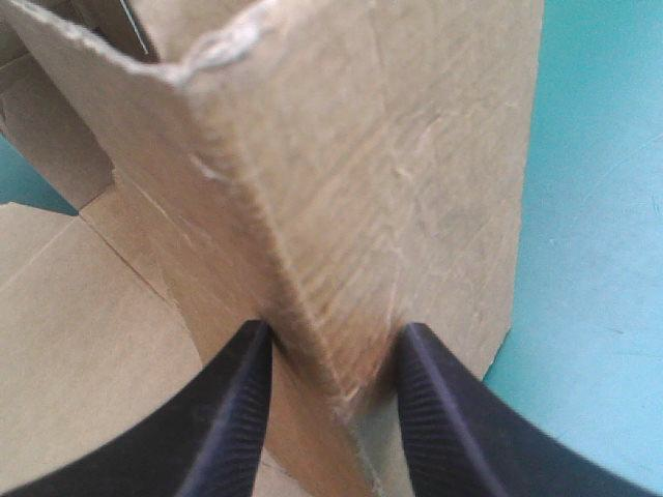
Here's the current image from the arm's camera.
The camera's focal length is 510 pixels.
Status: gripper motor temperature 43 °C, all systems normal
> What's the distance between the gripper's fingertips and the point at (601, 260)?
15.5 cm
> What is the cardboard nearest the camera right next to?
It is right next to the tips of the two black gripper fingers.
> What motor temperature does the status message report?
43 °C
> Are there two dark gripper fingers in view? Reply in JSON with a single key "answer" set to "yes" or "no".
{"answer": "yes"}
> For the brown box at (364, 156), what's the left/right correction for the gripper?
0.5 cm right
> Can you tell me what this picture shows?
A close-up of worn brown cardboard above a blue-green surface, with two dark gripper fingers reaching in from the bottom.
